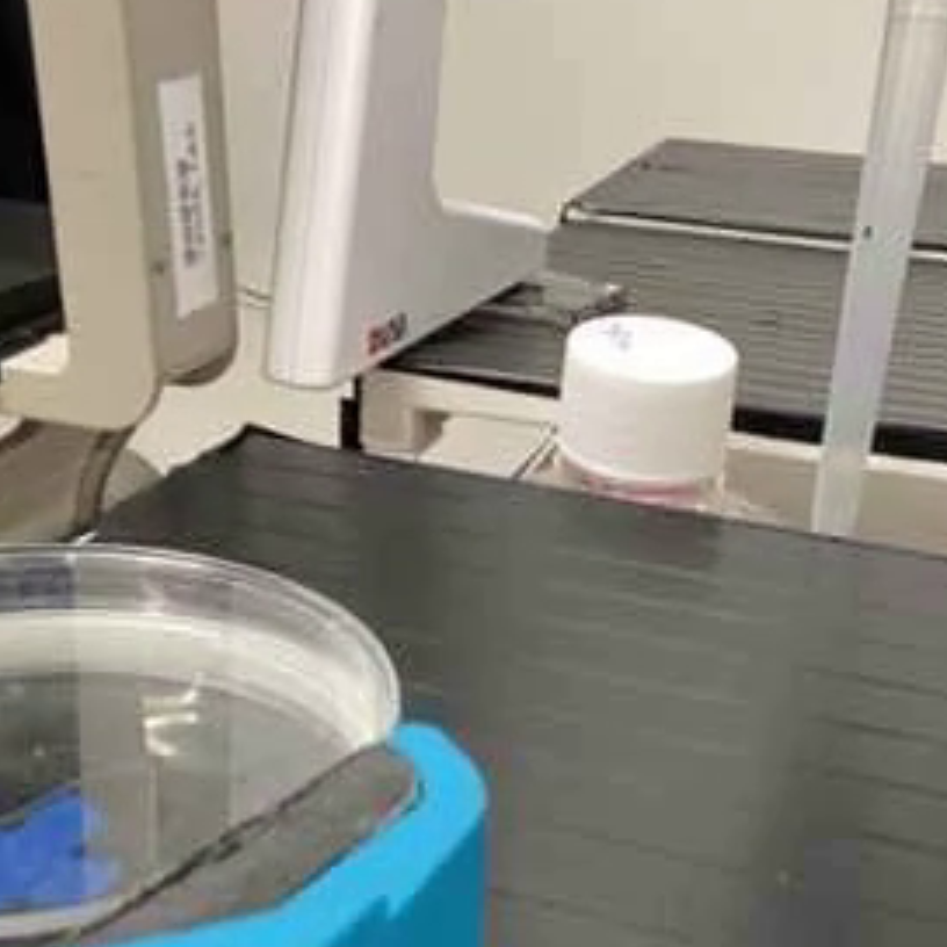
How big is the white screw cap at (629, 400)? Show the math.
Real size ≈ 3.6 cm
Endpoints: (563, 394), (730, 409)
Size in pixels = sqrt((730 - 563)^2 + (409 - 394)^2) = 168 px
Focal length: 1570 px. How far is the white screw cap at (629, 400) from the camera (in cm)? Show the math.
Depth = focal length * real size / size in pixels = 1570 * 3.6 / 168 = 33.6 cm
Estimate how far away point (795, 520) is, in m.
0.395
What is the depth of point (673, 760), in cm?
23.7
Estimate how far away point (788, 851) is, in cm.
21.7
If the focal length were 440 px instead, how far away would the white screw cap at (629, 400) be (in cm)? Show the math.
Depth = focal length * real size / size in pixels = 440 * 3.6 / 168 = 9.4 cm
